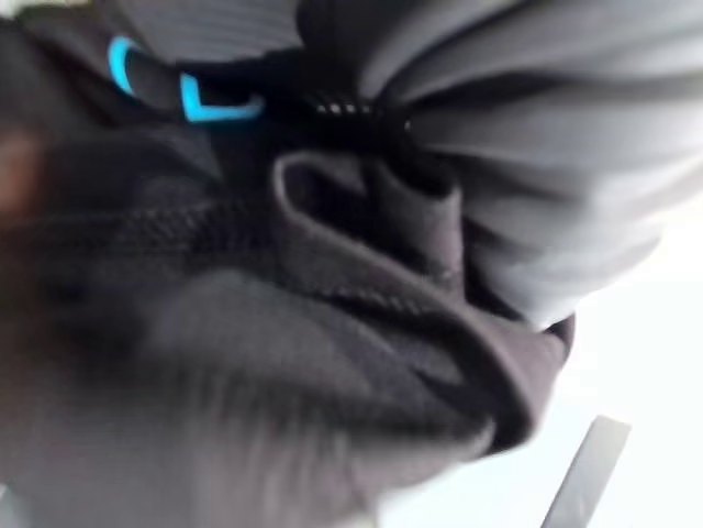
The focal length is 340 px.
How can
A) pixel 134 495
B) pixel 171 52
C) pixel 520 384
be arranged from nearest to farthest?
1. pixel 134 495
2. pixel 520 384
3. pixel 171 52

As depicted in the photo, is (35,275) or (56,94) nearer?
(35,275)

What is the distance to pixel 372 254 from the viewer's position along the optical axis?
0.202 feet

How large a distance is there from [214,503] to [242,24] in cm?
7.6

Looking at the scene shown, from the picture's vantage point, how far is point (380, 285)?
0.061 m

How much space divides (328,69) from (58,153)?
0.243 feet

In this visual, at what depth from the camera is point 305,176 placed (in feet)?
0.229

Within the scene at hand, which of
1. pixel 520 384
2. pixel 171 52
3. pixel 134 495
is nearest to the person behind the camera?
pixel 134 495

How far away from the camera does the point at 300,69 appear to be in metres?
0.075

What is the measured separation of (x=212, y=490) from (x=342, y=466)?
0.014 m

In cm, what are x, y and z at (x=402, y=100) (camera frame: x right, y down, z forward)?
(0.9, -3.6, 6.8)

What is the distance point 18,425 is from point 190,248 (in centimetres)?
3.8

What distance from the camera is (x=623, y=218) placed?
6.3cm

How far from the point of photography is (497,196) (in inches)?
2.55

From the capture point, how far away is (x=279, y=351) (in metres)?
0.049

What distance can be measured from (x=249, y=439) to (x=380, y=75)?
63 millimetres

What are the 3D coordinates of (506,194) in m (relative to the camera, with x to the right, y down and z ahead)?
(0.027, -0.017, 0.064)

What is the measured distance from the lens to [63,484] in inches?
1.32

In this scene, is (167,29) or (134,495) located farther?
(167,29)

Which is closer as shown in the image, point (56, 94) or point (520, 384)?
point (520, 384)

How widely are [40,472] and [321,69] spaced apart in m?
0.079

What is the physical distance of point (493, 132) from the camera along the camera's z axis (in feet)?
0.187

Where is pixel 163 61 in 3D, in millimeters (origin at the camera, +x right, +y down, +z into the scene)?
(-48, -54, 84)
